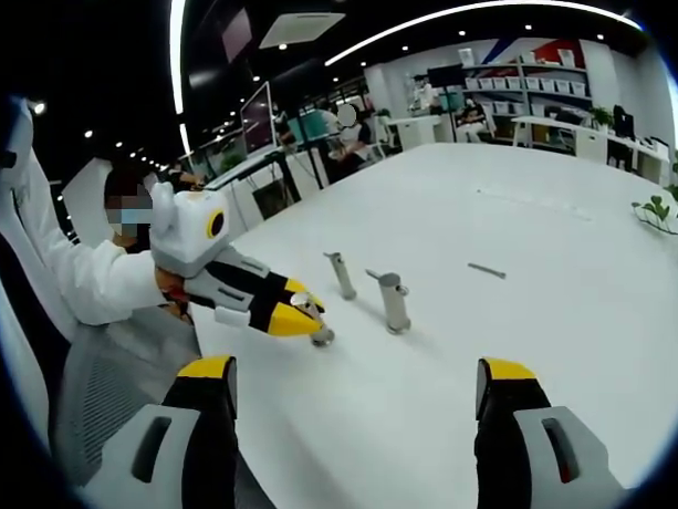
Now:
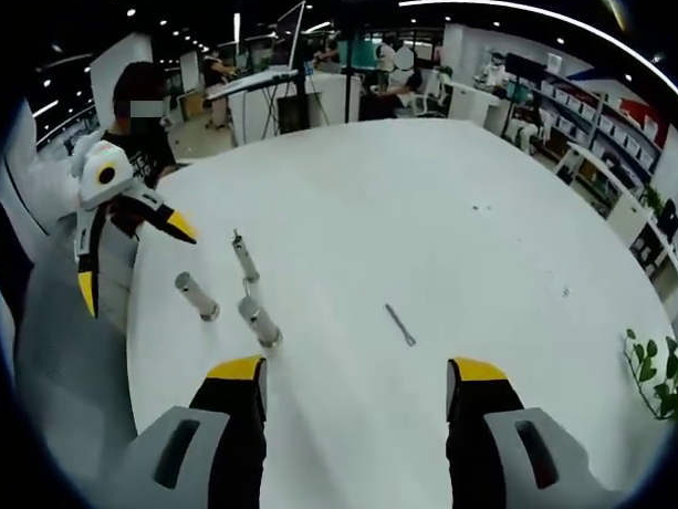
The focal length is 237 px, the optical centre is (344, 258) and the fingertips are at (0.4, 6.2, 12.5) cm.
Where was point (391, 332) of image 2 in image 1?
[484, 277]
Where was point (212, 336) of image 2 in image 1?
[343, 357]
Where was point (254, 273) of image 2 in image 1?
[352, 291]
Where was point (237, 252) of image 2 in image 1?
[336, 269]
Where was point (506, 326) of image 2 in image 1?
[550, 243]
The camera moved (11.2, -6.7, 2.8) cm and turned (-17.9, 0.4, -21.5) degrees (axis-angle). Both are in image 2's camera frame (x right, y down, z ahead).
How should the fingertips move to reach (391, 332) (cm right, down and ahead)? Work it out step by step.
Match in image 1: (484, 277)
Lens distortion: too large to triangulate
Depth by eye: about 22.4 cm
Right of the camera: about 4.6 cm
Down from the camera: about 7.4 cm
From the fingertips = (right, down, depth) - fingertips = (4.6, 7.4, 22.4) - (0.4, 6.2, 12.5) = (4.2, 1.2, 9.9) cm
If I closed now, would that point be between the fingertips? no
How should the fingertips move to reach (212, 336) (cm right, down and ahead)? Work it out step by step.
Match in image 1: (343, 357)
Lens distortion: too large to triangulate
Depth by eye: about 21.4 cm
Right of the camera: about -14.0 cm
Down from the camera: about 8.4 cm
From the fingertips = (right, down, depth) - fingertips = (-14.0, 8.4, 21.4) - (0.4, 6.2, 12.5) = (-14.4, 2.2, 8.9) cm
If I closed now, would that point be between the fingertips? no
